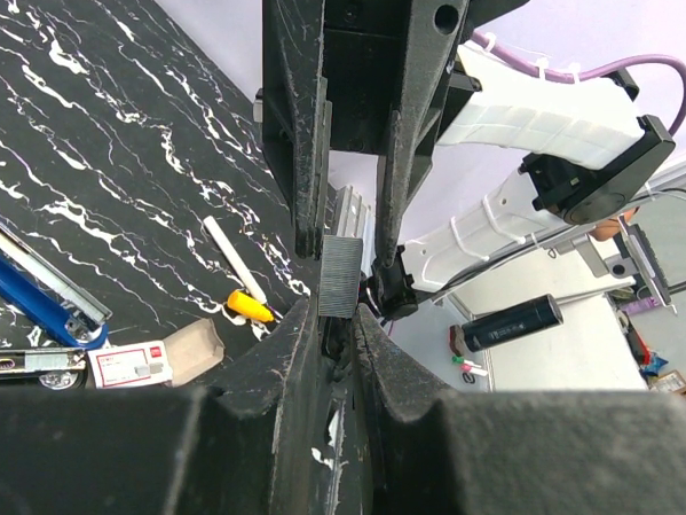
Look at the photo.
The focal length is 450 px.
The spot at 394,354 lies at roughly 4 inches from the camera.
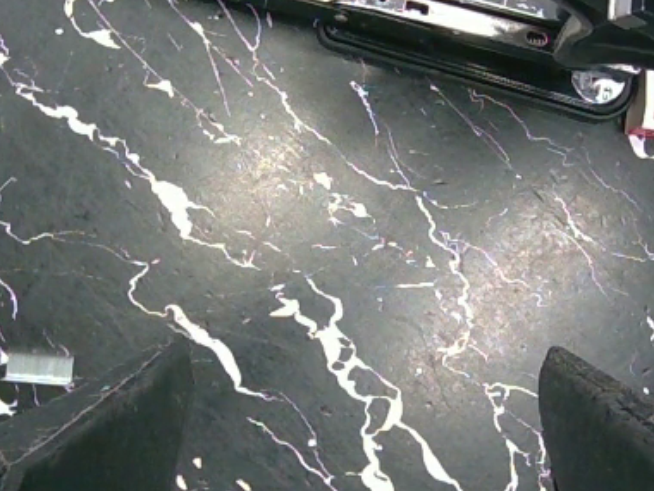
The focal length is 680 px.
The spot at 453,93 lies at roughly 13 inches from the camera.
